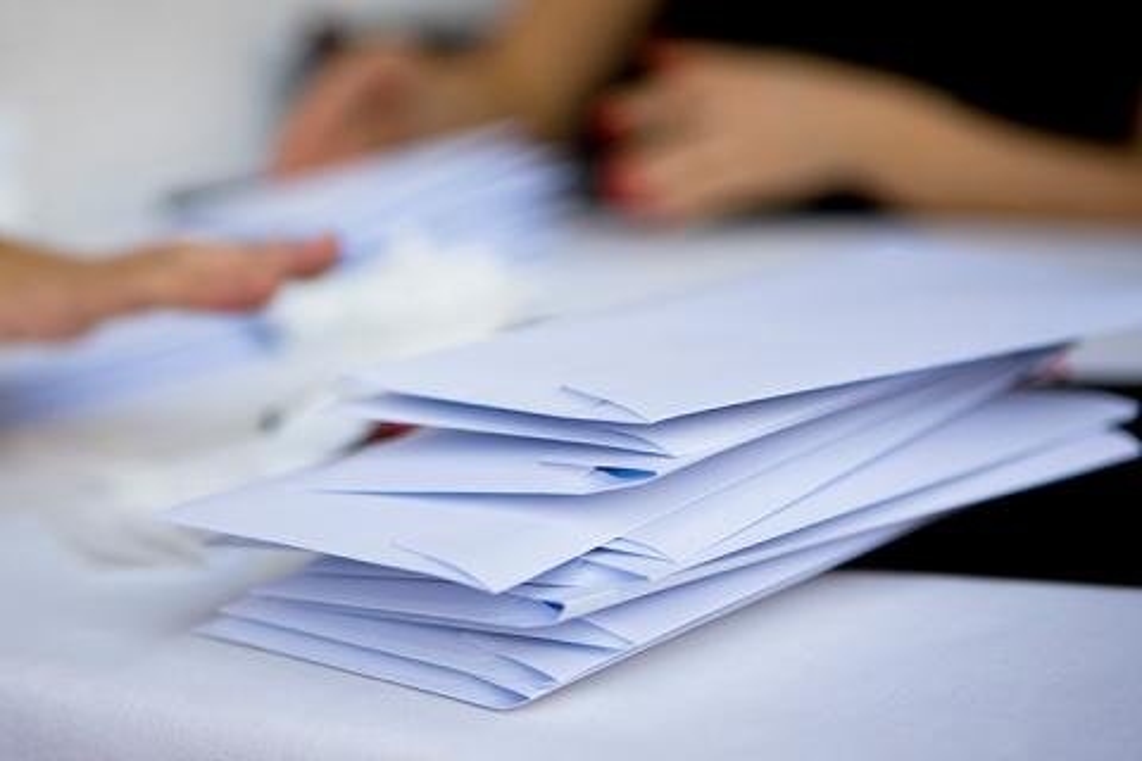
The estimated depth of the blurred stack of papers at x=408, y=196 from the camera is 95.8 centimetres.
